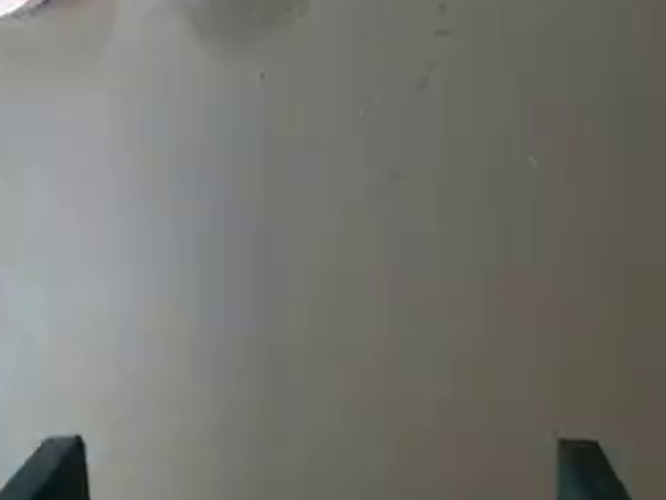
Depth estimate for the spot at (x=496, y=189), please. Answer in m. No need to be exact. Number only. -> 0.60
What distance separates the spot at (x=408, y=54) from the camera? Answer in m. No need to be exact. Number only. -> 0.59
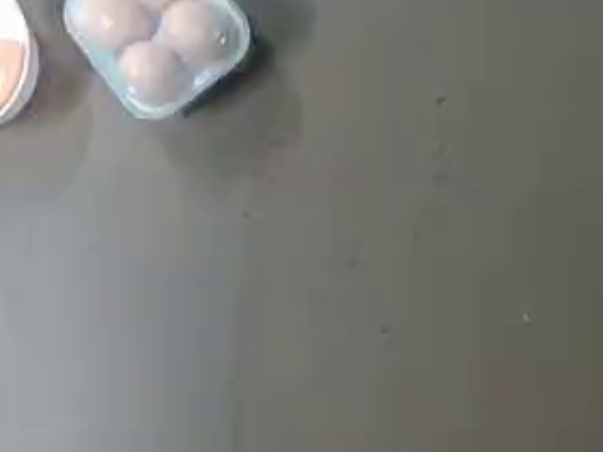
Depth estimate for the spot at (x=367, y=397), please. Answer in m. No need to be exact. Number only. -> 0.60
What distance separates the spot at (x=496, y=235) from the camera? Answer in m. No need to be exact. Number only. -> 0.60
